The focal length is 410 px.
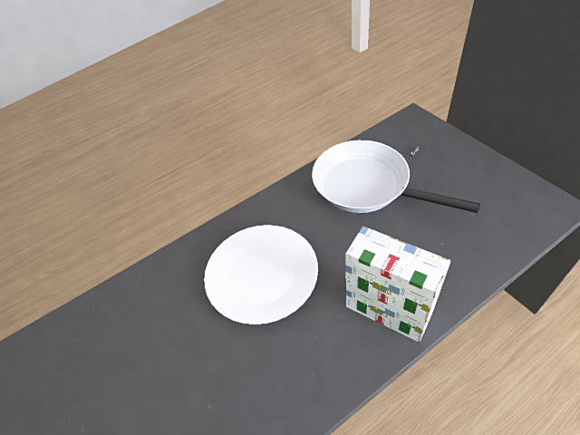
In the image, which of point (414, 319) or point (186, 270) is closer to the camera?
point (414, 319)

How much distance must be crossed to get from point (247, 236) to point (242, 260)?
63mm

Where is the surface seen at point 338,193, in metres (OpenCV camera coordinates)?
(0.123, -0.061, 1.033)

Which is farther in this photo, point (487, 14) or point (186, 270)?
point (487, 14)

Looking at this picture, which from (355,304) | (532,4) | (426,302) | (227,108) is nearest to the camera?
(426,302)

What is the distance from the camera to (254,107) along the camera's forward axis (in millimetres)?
2646

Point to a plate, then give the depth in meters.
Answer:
(261, 275), 0.905 meters

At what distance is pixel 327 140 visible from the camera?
236.4cm

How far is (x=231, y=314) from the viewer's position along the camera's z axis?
83.6cm

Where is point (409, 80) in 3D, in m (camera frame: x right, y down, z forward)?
(0.776, -0.894, 2.647)

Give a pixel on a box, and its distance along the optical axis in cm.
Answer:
(393, 282), 67.0 cm

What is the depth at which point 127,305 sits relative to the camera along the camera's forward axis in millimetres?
898

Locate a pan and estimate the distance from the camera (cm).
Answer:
(371, 178), 105.2 cm

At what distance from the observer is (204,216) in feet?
6.876

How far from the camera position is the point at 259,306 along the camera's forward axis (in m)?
0.853

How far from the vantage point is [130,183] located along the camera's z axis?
2314mm

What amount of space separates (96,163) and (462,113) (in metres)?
2.064

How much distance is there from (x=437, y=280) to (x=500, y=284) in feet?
0.931

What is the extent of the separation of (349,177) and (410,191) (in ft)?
0.575

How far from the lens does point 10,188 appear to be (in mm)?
2405
